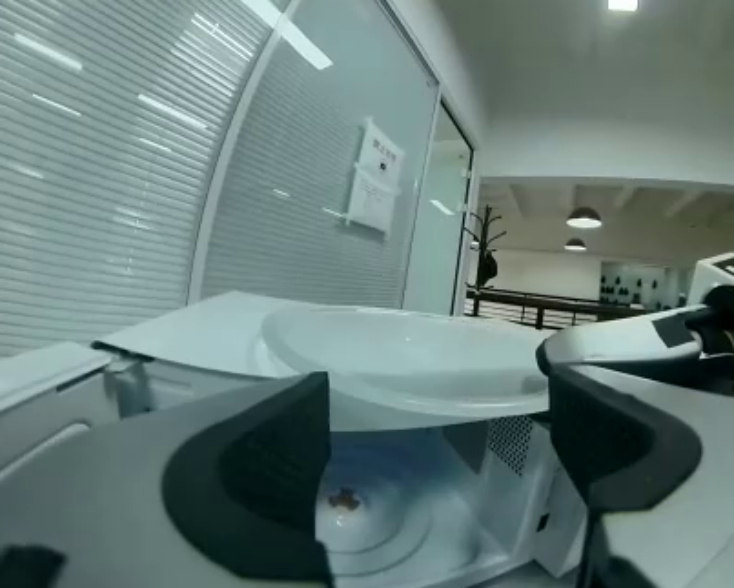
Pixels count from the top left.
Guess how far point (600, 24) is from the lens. 1.02m
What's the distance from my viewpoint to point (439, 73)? 1.34m
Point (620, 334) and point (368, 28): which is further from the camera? point (368, 28)
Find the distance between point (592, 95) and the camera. 1.48m
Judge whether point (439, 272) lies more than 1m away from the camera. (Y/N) Y
